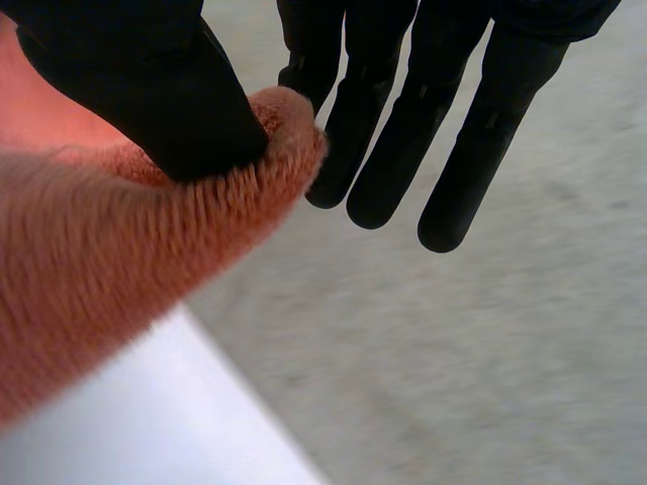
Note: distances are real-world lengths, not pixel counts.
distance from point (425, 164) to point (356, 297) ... 0.241 meters.
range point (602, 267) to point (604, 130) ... 0.195 meters.
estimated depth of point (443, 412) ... 0.586 meters.
